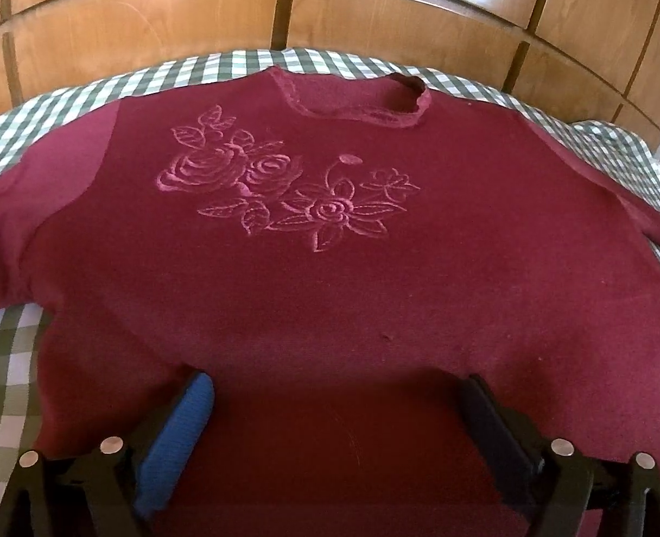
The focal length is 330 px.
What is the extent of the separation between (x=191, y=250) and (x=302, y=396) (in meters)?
0.065

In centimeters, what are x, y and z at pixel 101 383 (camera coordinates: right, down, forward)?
(-7.1, 3.4, 8.2)

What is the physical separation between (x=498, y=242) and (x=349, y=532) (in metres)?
0.130

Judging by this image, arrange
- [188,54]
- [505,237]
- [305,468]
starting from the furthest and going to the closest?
[188,54] > [505,237] > [305,468]

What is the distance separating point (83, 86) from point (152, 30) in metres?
0.099

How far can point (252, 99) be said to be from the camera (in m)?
0.180

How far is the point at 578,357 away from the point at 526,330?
2.9cm

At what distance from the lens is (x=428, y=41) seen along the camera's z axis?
1.179 feet

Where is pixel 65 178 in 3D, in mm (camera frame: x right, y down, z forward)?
(-136, -49, 129)

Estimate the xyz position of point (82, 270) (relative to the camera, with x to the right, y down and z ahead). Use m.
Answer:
(-0.094, -0.001, 0.103)

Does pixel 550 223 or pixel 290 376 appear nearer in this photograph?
pixel 290 376

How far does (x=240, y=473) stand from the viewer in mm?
75

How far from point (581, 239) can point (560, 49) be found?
1.612 ft

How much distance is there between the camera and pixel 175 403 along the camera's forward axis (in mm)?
75

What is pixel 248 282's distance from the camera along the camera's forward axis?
4.34 inches

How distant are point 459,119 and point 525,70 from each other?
1.230ft

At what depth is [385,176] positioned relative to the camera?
6.03 inches

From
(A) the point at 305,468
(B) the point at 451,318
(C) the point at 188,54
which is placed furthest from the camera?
(C) the point at 188,54

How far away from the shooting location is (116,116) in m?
0.163

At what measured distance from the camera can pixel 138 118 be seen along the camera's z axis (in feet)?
0.536

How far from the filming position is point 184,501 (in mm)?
67

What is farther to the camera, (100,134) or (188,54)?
(188,54)

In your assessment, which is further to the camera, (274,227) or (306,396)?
(274,227)
